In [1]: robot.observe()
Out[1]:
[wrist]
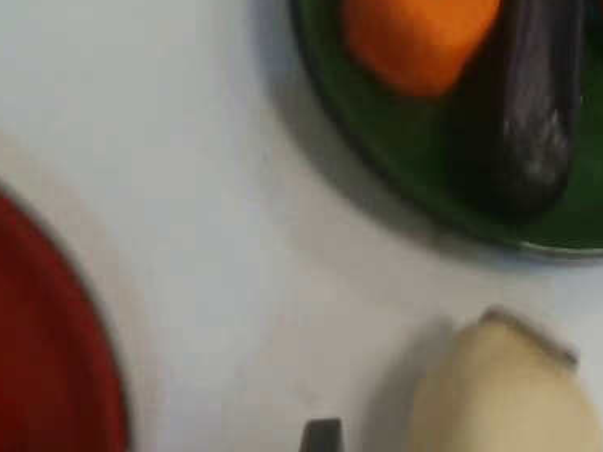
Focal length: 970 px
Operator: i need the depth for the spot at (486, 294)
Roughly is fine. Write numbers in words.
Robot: thirty-nine centimetres
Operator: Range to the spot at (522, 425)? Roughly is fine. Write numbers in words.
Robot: thirty-two centimetres
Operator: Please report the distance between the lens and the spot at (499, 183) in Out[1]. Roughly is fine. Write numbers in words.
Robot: thirty-eight centimetres
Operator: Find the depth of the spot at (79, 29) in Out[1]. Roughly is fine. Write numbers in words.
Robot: forty centimetres
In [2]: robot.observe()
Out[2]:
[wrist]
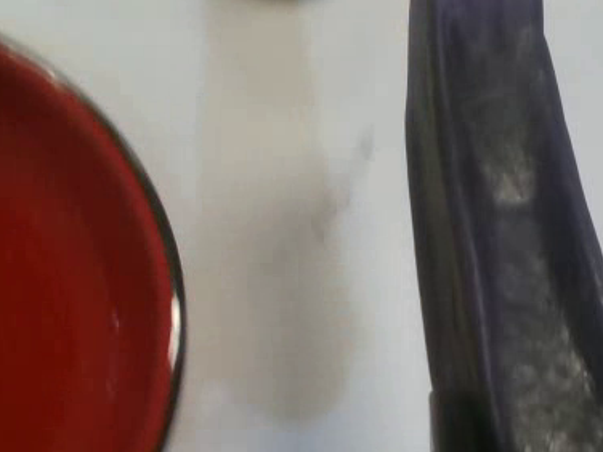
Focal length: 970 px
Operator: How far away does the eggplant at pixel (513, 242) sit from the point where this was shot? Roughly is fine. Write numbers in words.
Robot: seventeen centimetres
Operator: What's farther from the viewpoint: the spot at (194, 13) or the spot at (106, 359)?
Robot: the spot at (194, 13)
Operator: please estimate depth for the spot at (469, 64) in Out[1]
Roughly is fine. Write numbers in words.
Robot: forty-one centimetres
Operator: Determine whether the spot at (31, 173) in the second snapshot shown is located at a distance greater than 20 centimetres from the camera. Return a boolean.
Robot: true
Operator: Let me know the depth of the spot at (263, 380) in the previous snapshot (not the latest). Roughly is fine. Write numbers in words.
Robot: thirty-seven centimetres
